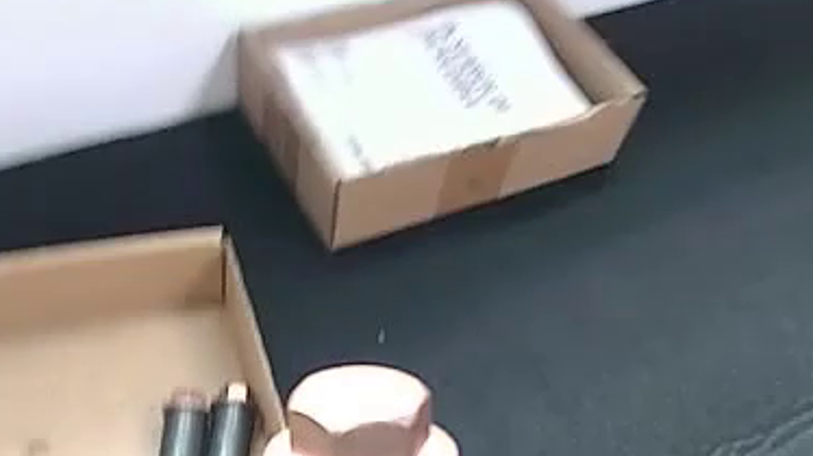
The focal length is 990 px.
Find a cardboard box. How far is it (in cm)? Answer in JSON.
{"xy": [388, 200], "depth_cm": 56.2}
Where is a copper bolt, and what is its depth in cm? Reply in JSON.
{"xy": [359, 452], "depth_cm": 11.7}
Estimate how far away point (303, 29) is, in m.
0.601
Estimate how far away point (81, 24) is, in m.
0.529
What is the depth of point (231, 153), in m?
0.597
